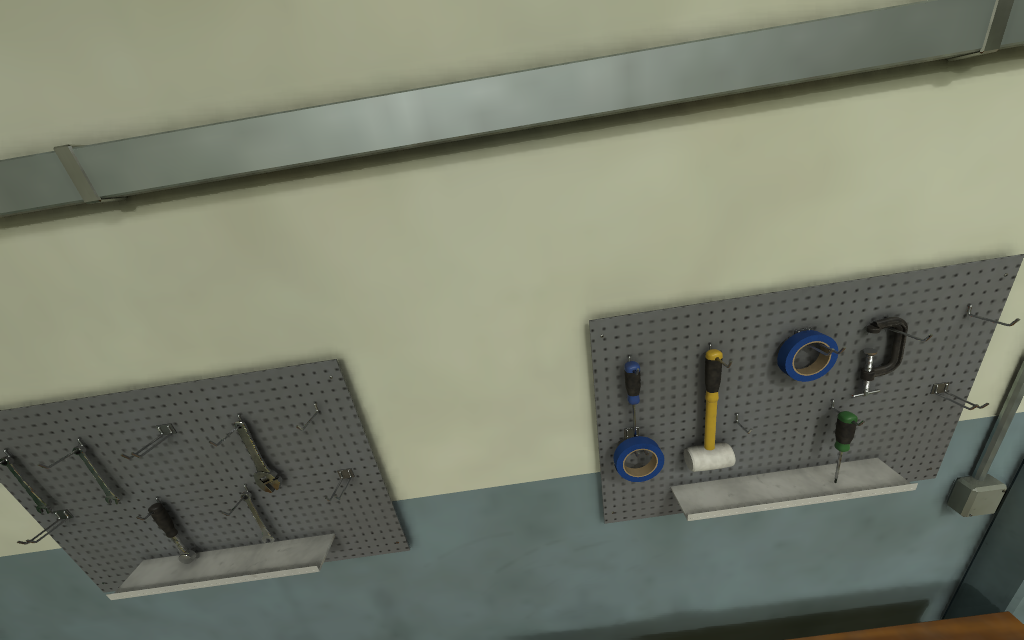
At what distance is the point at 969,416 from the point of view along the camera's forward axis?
94.9 cm

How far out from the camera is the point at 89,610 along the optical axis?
3.697 feet

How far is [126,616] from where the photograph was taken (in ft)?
3.754

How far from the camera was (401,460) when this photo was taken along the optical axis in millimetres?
941

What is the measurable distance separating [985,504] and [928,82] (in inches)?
44.58

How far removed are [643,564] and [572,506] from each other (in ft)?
1.137

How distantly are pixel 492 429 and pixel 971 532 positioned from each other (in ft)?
4.958

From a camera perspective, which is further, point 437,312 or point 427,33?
point 437,312

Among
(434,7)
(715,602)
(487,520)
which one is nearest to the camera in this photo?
(434,7)

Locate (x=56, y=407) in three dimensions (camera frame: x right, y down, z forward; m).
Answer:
(-1.010, 0.194, 0.821)

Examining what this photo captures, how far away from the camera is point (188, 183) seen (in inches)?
24.79

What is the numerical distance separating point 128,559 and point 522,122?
1508 mm

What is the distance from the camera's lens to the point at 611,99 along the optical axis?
1.970 ft

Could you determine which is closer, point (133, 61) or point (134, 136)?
point (133, 61)

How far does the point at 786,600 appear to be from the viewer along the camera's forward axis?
1.230 meters

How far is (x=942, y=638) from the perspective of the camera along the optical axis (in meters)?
1.019

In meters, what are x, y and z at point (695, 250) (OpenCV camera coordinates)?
(0.374, -0.142, 0.754)

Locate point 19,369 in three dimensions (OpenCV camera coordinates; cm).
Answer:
(-107.2, 10.8, 80.6)

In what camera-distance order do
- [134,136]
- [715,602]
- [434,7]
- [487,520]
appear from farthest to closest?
[715,602] → [487,520] → [134,136] → [434,7]

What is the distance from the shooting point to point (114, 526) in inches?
38.03

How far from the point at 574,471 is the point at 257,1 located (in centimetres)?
112.9

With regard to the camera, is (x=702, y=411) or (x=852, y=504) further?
(x=852, y=504)

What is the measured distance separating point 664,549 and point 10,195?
5.432 feet
